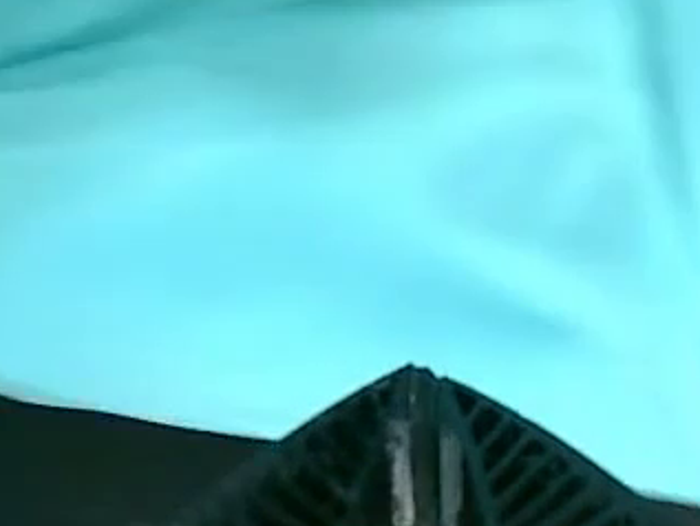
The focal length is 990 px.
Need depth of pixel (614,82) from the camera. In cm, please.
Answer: around 16.6 centimetres
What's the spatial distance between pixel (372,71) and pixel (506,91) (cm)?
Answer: around 2.3 centimetres
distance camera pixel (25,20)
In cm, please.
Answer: around 18.0 centimetres
